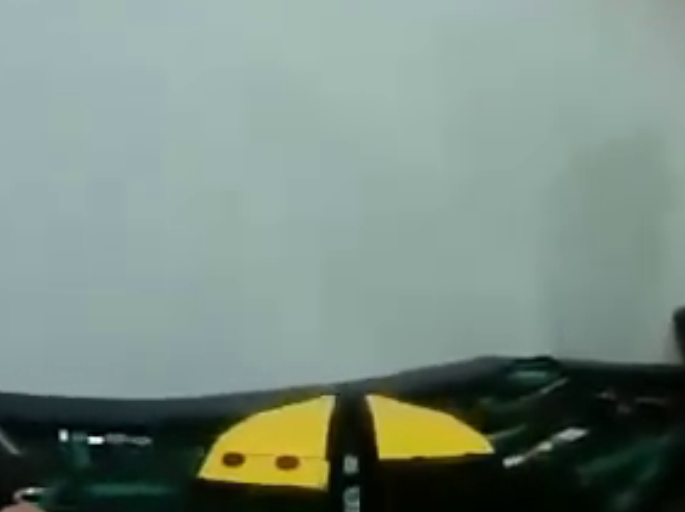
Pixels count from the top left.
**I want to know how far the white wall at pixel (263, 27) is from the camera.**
Around 27.3 inches.

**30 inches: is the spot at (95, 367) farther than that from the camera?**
no

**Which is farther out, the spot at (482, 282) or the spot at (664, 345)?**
It would be the spot at (664, 345).

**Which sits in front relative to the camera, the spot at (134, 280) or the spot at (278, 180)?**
The spot at (134, 280), by the look of it.

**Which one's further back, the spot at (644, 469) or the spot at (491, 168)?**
It would be the spot at (491, 168).

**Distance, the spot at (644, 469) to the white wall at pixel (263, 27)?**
Estimated: 27.8 inches.

